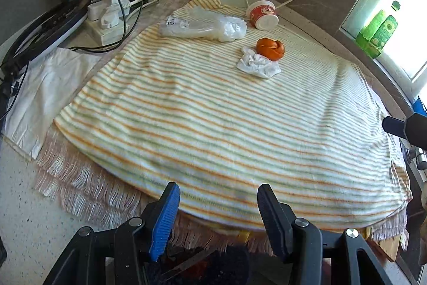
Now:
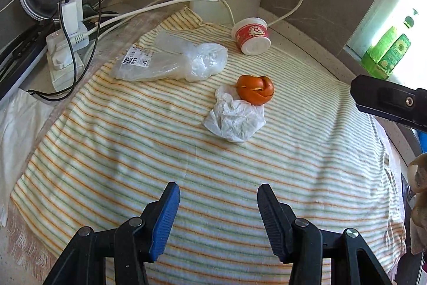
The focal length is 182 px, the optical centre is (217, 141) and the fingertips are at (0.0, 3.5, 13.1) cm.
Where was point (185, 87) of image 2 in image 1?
[217, 45]
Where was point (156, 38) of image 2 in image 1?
[190, 11]
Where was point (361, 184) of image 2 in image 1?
[362, 125]
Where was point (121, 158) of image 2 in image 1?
[177, 81]
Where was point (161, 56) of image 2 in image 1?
[197, 22]
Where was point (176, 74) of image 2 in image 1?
[211, 34]
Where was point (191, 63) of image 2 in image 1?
[224, 26]
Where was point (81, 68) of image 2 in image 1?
[127, 28]
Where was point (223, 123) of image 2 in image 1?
[251, 66]
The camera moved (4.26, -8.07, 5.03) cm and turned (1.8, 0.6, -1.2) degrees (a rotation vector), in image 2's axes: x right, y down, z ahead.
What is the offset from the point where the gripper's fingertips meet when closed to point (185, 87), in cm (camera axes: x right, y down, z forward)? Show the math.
Match in image 1: (217, 45)
Lens distortion: too large to triangulate
Depth ≈ 22.5 cm
Right of the camera ≈ -4.2 cm
Down from the camera ≈ -6.9 cm
Offset = (right, down, depth) − fingertips = (-4.2, -6.9, 22.5) − (0.0, 3.5, 13.1) = (-4.2, -10.4, 9.4) cm
Between the fingers? no
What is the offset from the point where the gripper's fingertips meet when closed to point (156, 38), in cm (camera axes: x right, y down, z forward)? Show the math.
Match in image 1: (190, 11)
Lens distortion: too large to triangulate
Depth ≈ 21.9 cm
Right of the camera ≈ -8.6 cm
Down from the camera ≈ -14.7 cm
Offset = (right, down, depth) − fingertips = (-8.6, -14.7, 21.9) − (0.0, 3.5, 13.1) = (-8.6, -18.2, 8.8) cm
Between the fingers? no
